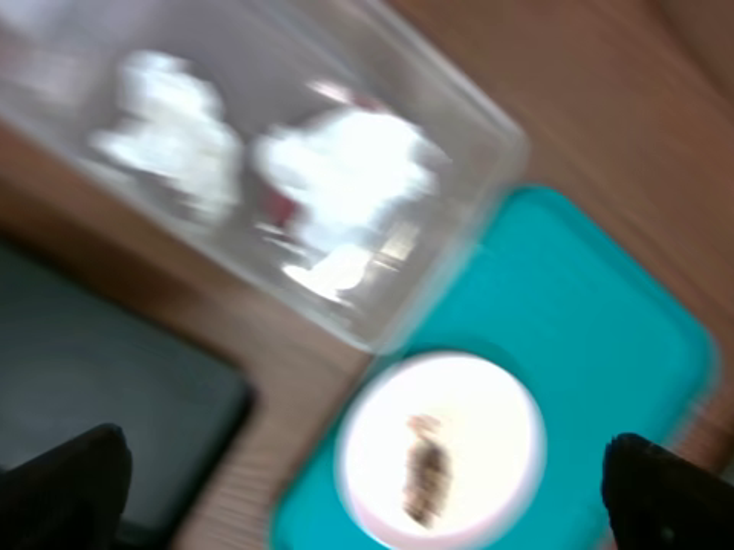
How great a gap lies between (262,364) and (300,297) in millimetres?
65

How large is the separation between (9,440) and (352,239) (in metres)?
0.30

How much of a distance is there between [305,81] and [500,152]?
7.18 inches

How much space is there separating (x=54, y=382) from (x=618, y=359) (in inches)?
19.93

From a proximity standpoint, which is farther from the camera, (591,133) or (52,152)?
(591,133)

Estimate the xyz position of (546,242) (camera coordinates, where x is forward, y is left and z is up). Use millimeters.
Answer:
(464, -168, 31)

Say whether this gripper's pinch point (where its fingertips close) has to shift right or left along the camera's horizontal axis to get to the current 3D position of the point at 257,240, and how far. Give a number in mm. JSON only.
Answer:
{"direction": "left", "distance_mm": 87}

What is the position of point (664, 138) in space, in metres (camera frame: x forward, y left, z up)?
(0.490, -0.296, 0.136)

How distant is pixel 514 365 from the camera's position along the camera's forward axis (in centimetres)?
46.8

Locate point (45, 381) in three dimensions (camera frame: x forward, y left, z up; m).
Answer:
(0.372, 0.242, -0.080)

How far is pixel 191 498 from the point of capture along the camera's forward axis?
0.41 metres

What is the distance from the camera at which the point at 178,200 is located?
0.37 m

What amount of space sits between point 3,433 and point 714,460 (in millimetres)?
690

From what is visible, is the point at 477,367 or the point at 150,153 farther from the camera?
the point at 477,367

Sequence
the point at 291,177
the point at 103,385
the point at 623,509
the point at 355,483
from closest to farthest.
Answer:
1. the point at 623,509
2. the point at 291,177
3. the point at 103,385
4. the point at 355,483

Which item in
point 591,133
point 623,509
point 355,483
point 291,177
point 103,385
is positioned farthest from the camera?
point 591,133

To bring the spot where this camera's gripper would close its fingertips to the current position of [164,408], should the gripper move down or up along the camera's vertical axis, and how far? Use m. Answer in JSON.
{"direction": "down", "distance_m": 0.073}

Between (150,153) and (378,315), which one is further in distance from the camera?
(378,315)

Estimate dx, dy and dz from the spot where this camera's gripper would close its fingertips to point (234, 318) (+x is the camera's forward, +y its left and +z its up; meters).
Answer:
(0.309, 0.107, -0.001)

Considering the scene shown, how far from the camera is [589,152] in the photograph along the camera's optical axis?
0.47 meters

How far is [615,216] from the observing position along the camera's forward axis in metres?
0.48

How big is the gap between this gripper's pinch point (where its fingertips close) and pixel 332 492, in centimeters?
37.9

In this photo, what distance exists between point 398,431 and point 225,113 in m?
0.30

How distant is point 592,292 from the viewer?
483 mm

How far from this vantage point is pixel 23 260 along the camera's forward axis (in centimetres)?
36.0

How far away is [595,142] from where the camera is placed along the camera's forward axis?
1.545ft

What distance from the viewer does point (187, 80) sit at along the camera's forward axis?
1.168 feet
